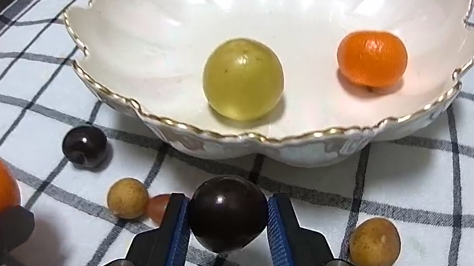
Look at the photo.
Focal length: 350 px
(1) Assuming they are the same real size, which would fill less of this camera's frame, the small dark round fruit at 228,208 or the large green grape at 244,74?
Solution: the large green grape
(2) Scanning upward from the bottom edge of the image, which of the small dark round fruit at 228,208 or the large green grape at 244,74 do you hit last?
Solution: the large green grape
(3) When a scanner sweeps this picture from top to bottom, does it reach the small dark round fruit at 228,208 later than the large green grape at 244,74?
Solution: yes
